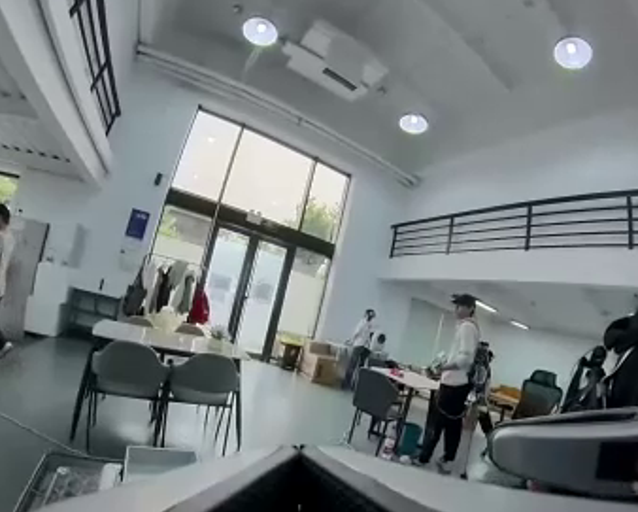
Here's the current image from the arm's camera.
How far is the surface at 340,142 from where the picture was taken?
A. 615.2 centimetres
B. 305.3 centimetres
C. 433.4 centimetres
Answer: A
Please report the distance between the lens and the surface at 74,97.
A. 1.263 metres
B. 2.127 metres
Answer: B
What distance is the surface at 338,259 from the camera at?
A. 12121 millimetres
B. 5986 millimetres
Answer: B
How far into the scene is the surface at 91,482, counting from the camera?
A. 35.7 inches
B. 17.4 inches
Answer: B
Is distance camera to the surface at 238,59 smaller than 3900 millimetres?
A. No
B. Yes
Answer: A
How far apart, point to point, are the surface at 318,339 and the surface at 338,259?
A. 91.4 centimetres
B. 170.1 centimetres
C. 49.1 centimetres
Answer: B
